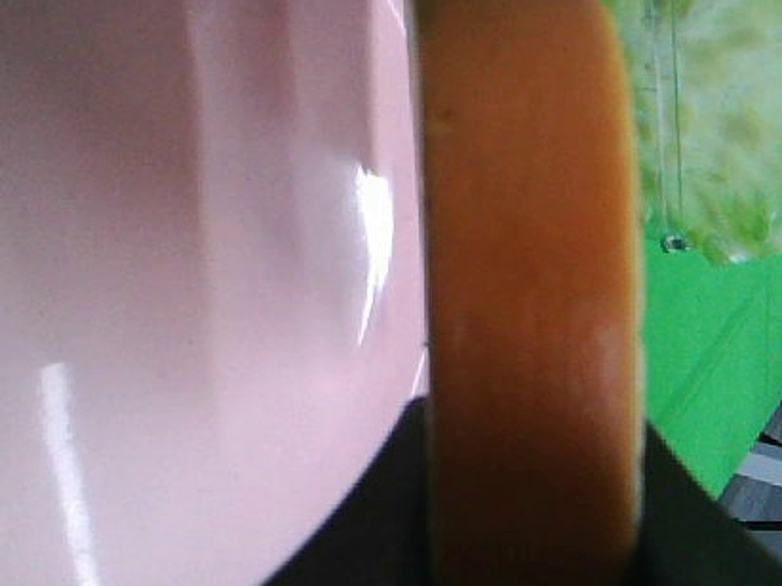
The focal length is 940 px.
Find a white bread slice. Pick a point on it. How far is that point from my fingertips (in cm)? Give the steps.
Where the fingertips would meet: at (513, 461), depth ≈ 12.1 cm
White bread slice: at (531, 233), depth ≈ 7.5 cm
Forward = object depth − fingertip depth = 7.5 − 12.1 = -4.6 cm
Right of the fingertips ≈ 0.2 cm
Down from the fingertips ≈ -3.0 cm
Distance = √(forward² + right² + down²) = √((-4.6)² + 0.2² + (-3.0)²) = 5.5 cm
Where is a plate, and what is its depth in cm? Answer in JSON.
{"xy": [168, 299], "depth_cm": 18.8}
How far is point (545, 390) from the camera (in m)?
0.075
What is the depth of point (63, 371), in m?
0.171
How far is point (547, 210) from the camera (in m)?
0.075
